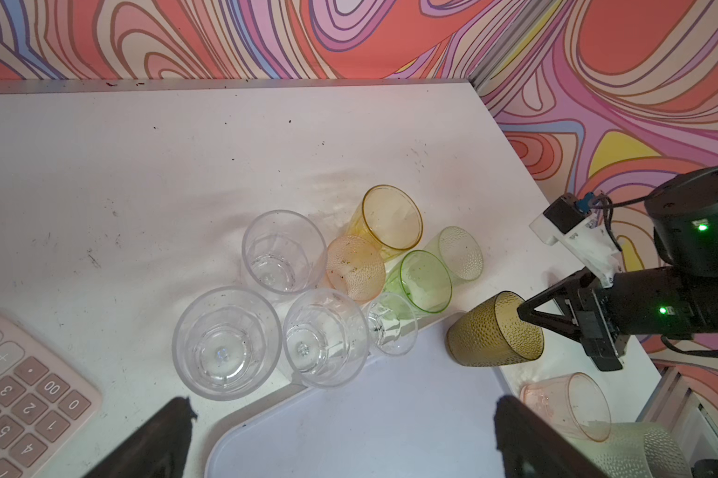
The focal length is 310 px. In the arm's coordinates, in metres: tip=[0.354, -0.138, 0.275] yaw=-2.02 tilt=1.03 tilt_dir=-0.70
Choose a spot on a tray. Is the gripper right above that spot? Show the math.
Tray: at (354, 448)
Spot straight below the gripper: (239, 426)
Offset right in the image: about 0.123 m
Offset up in the image: about -0.021 m
Image right, in the arm's axes = (cos(yaw), sin(yaw)) = (cos(-2.02), sin(-2.02)) = (-0.434, -0.901)
Image up, in the arm's axes = (-sin(yaw), cos(yaw)) = (0.901, -0.434)
Move = offset right * image right + offset up * image up = 0.123 * (-0.434, -0.901) + (-0.021) * (0.901, -0.434) = (-0.072, -0.102) m
New position = tip + move = (0.354, -0.138) + (-0.072, -0.102) = (0.282, -0.240) m
Distance to move = sqrt((-0.072)^2 + (-0.102)^2) = 0.125 m
Lined up (within 0.02 m)? 0.125 >= 0.02, so no
